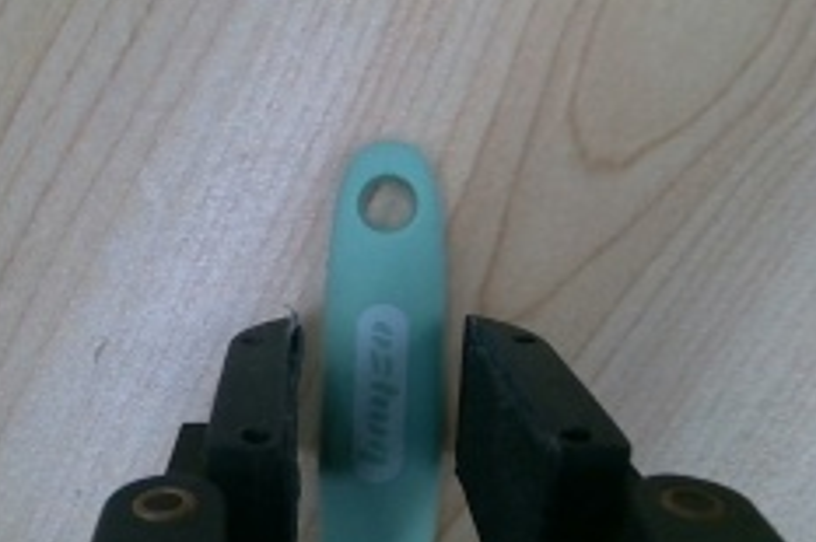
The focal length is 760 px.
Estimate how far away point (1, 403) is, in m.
0.119
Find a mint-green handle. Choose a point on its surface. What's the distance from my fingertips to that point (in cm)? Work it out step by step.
Where the fingertips would meet: at (366, 389), depth ≈ 11.4 cm
Mint-green handle: at (386, 267), depth ≈ 10.1 cm
Ahead = object depth - fingertip depth = 10.1 - 11.4 = -1.3 cm
Right of the fingertips ≈ 0.2 cm
Down from the fingertips ≈ -1.7 cm
Distance = √(ahead² + right² + down²) = √((-1.3)² + 0.2² + (-1.7)²) = 2.1 cm
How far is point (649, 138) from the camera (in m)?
0.106
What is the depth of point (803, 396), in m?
0.108
